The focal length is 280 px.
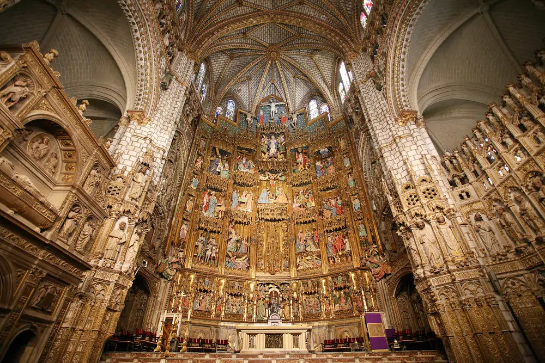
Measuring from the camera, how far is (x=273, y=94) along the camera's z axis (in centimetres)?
2700

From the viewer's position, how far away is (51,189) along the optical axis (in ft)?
27.5

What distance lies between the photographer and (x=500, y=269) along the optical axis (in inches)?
341

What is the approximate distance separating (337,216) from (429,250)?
327 inches

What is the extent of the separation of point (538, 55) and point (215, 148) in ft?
58.1

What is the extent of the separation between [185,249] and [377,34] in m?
15.9

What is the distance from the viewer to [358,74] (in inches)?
652

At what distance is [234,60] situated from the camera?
24688mm

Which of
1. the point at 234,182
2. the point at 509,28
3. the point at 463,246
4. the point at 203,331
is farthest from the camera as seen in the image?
the point at 234,182

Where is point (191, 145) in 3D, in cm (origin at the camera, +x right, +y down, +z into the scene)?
(-563, -252, 1941)

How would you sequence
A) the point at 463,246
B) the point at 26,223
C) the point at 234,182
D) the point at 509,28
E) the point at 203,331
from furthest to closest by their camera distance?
the point at 234,182
the point at 203,331
the point at 509,28
the point at 463,246
the point at 26,223

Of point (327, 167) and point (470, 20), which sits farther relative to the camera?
point (327, 167)

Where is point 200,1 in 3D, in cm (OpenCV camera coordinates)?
(-489, -1218, 1902)

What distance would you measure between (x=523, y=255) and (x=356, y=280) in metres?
7.67

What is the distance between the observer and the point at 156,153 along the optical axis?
40.4ft

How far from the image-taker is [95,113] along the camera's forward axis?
614 inches

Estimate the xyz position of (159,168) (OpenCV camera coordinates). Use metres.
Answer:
(-4.97, -0.57, 12.33)

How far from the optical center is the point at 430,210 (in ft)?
32.5

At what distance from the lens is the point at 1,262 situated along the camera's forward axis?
6.00 meters

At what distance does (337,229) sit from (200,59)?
1461 centimetres

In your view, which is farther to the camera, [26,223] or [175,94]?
[175,94]

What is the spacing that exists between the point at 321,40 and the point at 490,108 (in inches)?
609

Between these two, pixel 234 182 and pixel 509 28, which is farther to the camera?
pixel 234 182
